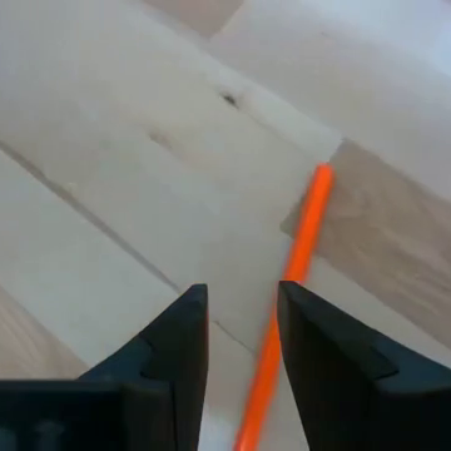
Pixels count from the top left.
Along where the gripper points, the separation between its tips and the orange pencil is 23 mm.
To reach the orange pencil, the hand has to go right.
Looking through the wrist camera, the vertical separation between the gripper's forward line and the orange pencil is 50 mm down.
